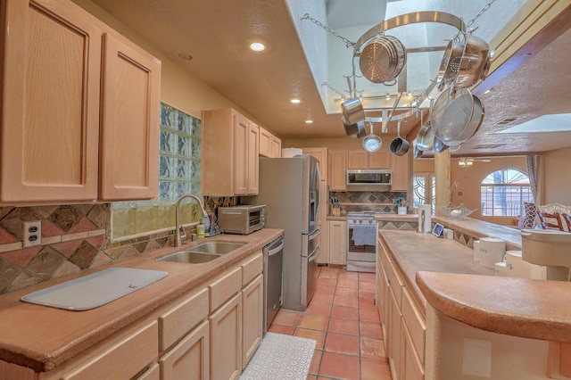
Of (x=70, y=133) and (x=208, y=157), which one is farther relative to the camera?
(x=208, y=157)

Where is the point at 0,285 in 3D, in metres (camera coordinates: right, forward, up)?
(-1.18, 1.10, -0.39)

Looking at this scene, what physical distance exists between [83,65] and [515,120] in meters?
4.30

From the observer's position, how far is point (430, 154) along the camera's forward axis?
7039 millimetres

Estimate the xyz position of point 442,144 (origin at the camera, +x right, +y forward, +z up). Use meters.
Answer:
(1.27, 2.15, 0.37)

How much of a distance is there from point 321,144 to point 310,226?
8.29ft

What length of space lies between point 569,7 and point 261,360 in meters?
2.78

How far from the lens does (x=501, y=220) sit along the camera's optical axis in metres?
9.62

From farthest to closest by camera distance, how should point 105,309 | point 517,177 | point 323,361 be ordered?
point 517,177 → point 323,361 → point 105,309

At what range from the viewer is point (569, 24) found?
4.36ft

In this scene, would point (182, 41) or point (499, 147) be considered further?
point (499, 147)

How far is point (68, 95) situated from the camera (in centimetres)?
106

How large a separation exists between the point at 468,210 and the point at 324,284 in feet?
6.83

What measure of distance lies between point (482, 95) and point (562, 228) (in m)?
2.03

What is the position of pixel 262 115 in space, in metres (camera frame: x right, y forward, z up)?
(-0.32, 3.72, 1.04)

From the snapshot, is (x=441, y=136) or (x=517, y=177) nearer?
(x=441, y=136)

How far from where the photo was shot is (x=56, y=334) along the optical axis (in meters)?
0.80

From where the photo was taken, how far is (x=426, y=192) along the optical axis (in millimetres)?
8875

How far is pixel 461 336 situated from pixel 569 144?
7452mm

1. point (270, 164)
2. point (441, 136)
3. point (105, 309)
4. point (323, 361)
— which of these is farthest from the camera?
point (270, 164)

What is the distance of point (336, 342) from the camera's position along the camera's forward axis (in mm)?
2359

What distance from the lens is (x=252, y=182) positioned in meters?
2.90

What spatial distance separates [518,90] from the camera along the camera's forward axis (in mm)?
2285
